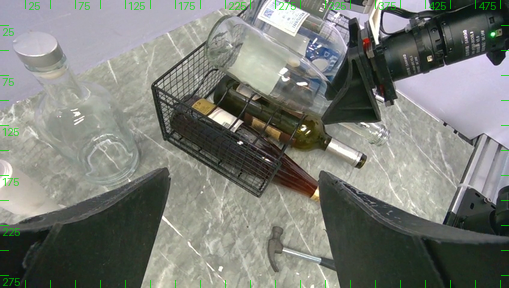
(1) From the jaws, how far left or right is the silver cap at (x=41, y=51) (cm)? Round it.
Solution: 18 cm left.
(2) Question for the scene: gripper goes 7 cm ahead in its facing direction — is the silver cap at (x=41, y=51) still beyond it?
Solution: Yes.
